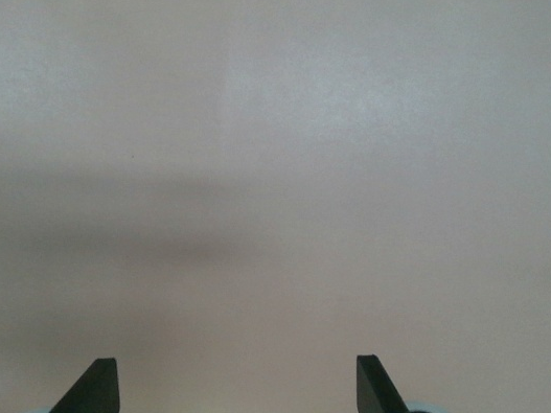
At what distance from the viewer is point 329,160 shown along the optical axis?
1.991 feet

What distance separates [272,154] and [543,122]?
401mm

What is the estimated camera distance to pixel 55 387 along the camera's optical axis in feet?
2.196

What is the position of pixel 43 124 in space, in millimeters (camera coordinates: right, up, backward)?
(-344, 121, -589)

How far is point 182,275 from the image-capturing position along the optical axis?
636mm

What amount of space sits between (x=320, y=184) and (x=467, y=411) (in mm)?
473

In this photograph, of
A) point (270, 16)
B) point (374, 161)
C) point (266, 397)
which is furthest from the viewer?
point (266, 397)

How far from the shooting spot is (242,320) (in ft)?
2.140

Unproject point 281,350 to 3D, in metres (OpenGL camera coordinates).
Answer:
(0.010, -0.238, -0.663)

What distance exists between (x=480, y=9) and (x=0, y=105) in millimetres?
701

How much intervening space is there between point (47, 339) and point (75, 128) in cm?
35.2

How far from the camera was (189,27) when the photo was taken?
1.866ft

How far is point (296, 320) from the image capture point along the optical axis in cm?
65.3

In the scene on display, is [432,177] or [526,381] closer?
[432,177]

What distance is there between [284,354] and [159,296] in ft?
0.745

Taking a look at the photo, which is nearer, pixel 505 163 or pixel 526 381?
pixel 505 163

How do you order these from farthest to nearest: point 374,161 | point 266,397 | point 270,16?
point 266,397, point 374,161, point 270,16

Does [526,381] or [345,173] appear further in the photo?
[526,381]

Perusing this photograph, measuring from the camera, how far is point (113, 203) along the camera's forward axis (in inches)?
24.13

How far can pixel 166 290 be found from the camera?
640 millimetres

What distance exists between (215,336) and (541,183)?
55.8cm

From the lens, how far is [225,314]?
0.650m

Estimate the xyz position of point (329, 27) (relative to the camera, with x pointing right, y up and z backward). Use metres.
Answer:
(0.076, 0.251, -0.572)
